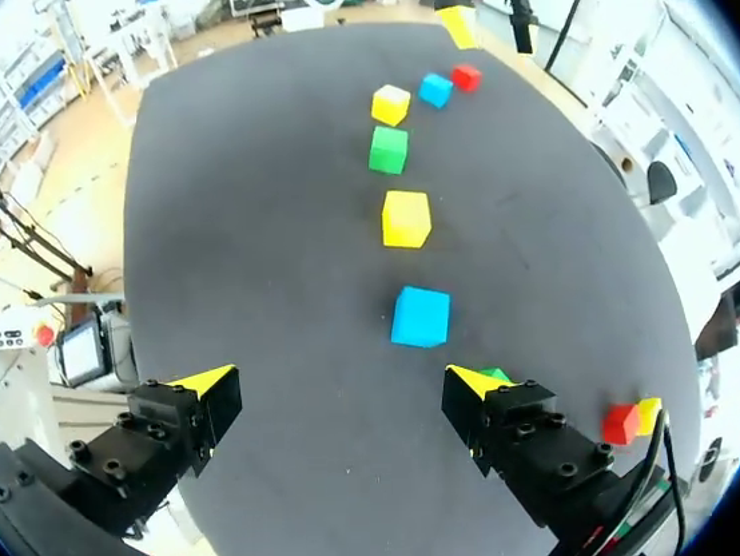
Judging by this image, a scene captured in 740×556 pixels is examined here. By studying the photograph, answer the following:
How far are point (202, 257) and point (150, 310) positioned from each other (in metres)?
0.064

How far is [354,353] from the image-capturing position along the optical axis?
0.185 metres

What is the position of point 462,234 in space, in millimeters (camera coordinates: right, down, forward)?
(79, -37, 231)

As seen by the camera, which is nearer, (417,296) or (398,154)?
(417,296)

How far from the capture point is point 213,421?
2.84 inches

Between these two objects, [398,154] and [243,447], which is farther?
[398,154]

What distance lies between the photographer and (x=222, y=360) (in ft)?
0.562

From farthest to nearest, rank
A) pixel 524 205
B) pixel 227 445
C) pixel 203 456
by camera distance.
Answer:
pixel 524 205
pixel 227 445
pixel 203 456

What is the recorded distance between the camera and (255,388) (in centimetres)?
16.8

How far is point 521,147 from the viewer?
0.294m

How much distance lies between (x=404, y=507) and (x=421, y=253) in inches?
7.54

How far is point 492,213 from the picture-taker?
0.245m

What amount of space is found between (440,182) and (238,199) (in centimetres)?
18.4

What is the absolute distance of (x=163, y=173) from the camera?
22.5 centimetres

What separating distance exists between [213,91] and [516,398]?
443 millimetres

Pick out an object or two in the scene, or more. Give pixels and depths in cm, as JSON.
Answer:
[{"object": "blue cube", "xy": [422, 317], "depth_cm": 16.8}]

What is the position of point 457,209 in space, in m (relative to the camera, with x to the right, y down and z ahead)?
(0.079, -0.061, 0.240)

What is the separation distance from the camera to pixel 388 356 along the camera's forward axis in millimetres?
186
